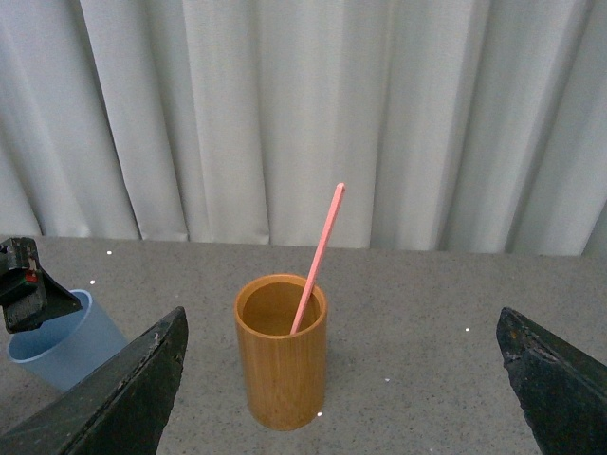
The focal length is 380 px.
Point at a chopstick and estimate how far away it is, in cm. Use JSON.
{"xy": [317, 257], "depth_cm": 33.8}
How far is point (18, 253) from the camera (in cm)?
28.8
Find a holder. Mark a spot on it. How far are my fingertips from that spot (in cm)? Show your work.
Where the fingertips would meet: at (333, 316), depth ≈ 10.0 cm
Holder: at (280, 378), depth ≈ 32.0 cm
Forward = object depth - fingertip depth = 32.0 - 10.0 = 22.0 cm
Right of the fingertips ≈ -2.8 cm
Down from the fingertips ≈ 10.2 cm
Total distance = sqrt(forward^2 + right^2 + down^2) = sqrt(22.0^2 + (-2.8)^2 + 10.2^2) = 24.4 cm
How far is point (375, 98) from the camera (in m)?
0.524
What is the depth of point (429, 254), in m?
0.619
